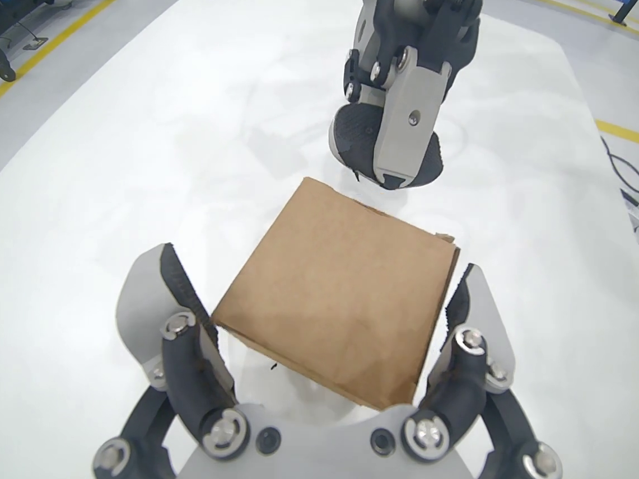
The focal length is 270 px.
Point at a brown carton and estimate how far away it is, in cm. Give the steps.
Location: (344, 282)
Opposite edges: (251, 255), (433, 333)
Size in pixels = sqrt((433 - 251)^2 + (333 - 255)^2) = 198 px
Physical size: about 7.8 cm
Depth = focal length * physical size / size in pixels = 270 * 7.8 / 198 = 10.6 cm
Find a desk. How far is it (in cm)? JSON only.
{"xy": [154, 149], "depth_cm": 23.4}
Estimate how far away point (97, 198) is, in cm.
20.7
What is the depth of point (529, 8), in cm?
189.4
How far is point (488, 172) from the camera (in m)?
0.26
